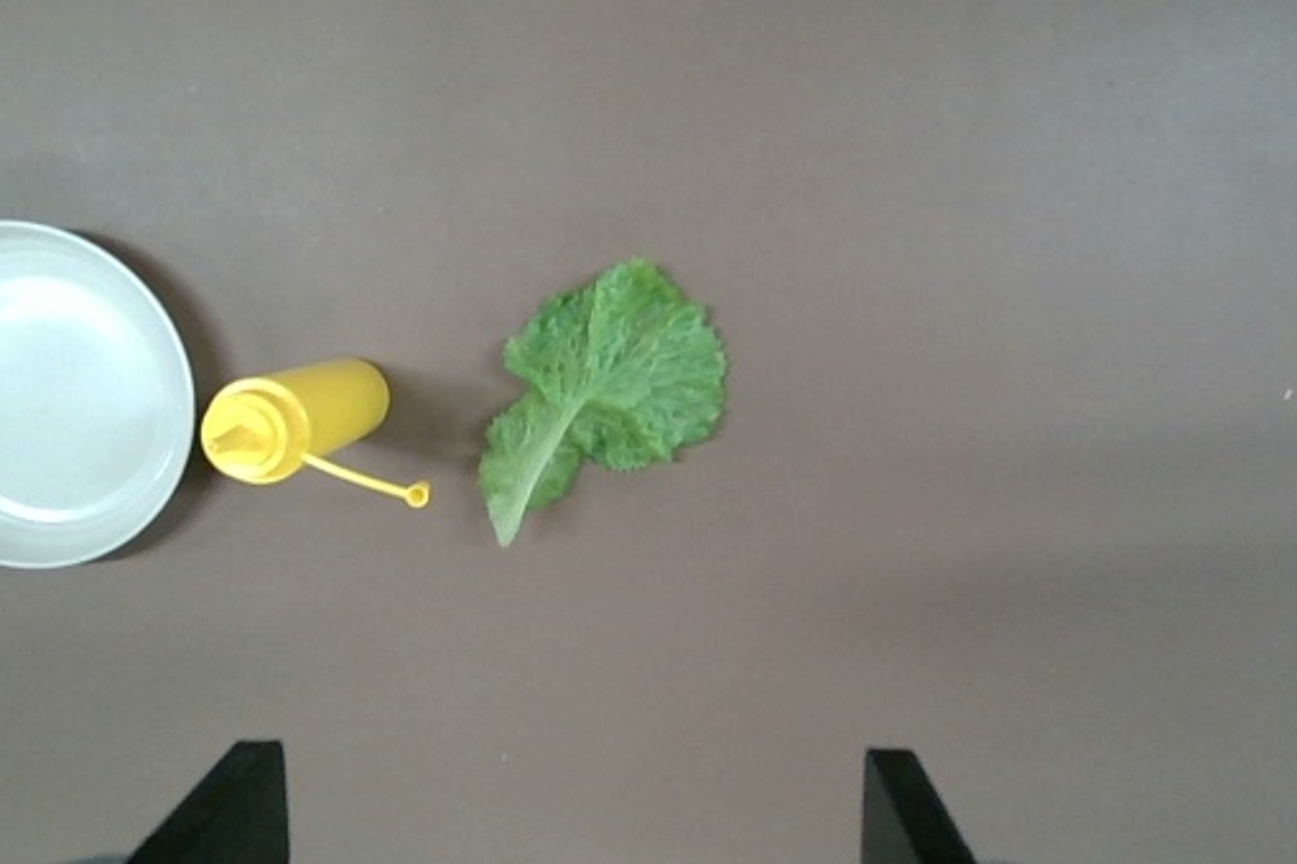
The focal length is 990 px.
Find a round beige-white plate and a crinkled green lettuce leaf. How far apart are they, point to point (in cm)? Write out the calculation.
Round beige-white plate: pixel (19, 391), depth ≈ 57.1 cm
Crinkled green lettuce leaf: pixel (605, 391), depth ≈ 55.2 cm
Difference in the image plane ≈ 34.3 cm
Depth difference = 57.1 − 55.2 = 1.9 cm
Straight-line distance = √(difference in the image plane² + depth difference²) = √(34.3² + 1.9²) = 34.4 cm
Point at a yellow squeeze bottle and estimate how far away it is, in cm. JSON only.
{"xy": [291, 421], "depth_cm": 43.9}
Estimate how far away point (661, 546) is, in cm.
58.8
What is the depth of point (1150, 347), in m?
0.57
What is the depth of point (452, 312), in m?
0.57
